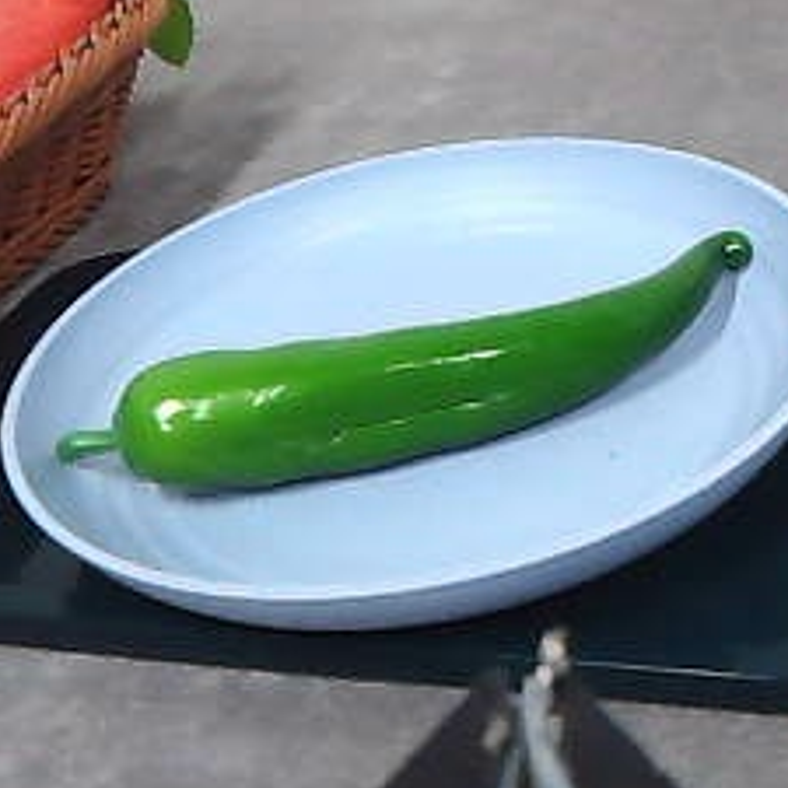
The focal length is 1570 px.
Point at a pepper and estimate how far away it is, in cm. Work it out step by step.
Position in the image: (401, 379)
Edges: (63, 462), (698, 317)
Apparent size = sqrt((698 - 63)**2 + (462 - 317)**2) = 651 px
Physical size ~ 15.5 cm
Depth = focal length * physical size / apparent size = 1570 * 15.5 / 651 = 37.4 cm
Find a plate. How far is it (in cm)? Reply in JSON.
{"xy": [744, 467], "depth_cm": 31.1}
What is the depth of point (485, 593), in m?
0.30
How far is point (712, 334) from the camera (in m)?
0.38
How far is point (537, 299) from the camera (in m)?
0.41
